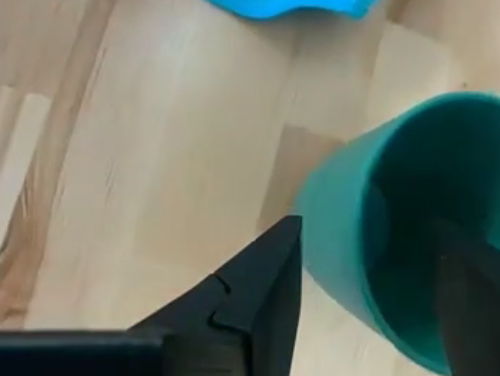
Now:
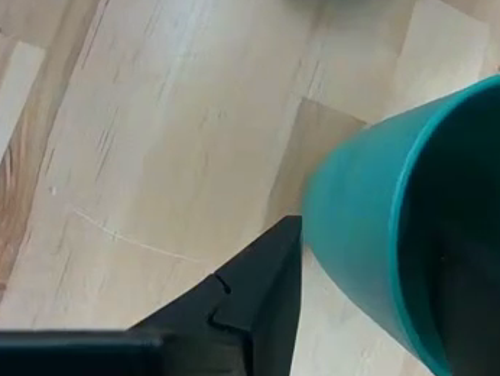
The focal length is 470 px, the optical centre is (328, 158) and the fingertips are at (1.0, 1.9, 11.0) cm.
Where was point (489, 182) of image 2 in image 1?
[452, 189]
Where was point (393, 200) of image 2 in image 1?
[355, 212]
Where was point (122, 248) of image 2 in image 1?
[130, 270]
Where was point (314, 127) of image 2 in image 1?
[296, 150]
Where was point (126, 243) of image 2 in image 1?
[134, 265]
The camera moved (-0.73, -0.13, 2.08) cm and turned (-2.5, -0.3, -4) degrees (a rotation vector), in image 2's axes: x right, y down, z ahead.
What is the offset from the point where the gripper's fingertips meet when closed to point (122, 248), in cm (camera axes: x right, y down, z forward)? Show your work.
In image 1: (130, 270)
Lens distortion: small, but the shift is too small to rely on once the turn is undone
Estimated depth ~ 17.1 cm
Right of the camera = (x - centre x) * depth / focal length = (122 - 328) * 17.1 / 470 = -7.5 cm
Down from the camera = (y - centre y) * depth / focal length = (248 - 158) * 17.1 / 470 = 3.3 cm
From the fingertips = (right, down, depth) - fingertips = (-7.5, 3.3, 17.1) - (1.0, 1.9, 11.0) = (-8.5, 1.4, 6.1) cm
Would closing now pinch that exact spot? no
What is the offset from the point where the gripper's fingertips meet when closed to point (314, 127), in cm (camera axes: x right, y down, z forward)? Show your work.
In image 1: (296, 150)
Lens distortion: small
Corrected for the turn = (296, 150) rotated by (2.5, 0.3, 4) degrees = (300, 127)
Disparity in x = 300 - 314 = -14 px
Pixels from centre = 300 - 328 = -28 px
Depth = (focal length * move right - pixels from centre * move ahead) / disparity = (470 * (-0.73) - (-28) * 2.08) / (-14) = (-343.1 - (-58.24)) / (-14) = -284.86 / (-14) = 20.3 cm
Right of the camera = (x - centre x) * depth / focal length = (314 - 328) * 20.3 / 470 = -0.6 cm
Down from the camera = (y - centre y) * depth / focal length = (127 - 158) * 20.3 / 470 = -1.3 cm
From the fingertips = (right, down, depth) - fingertips = (-0.6, -1.3, 20.3) - (1.0, 1.9, 11.0) = (-1.6, -3.2, 9.3) cm
Would closing now pinch that exact spot? no
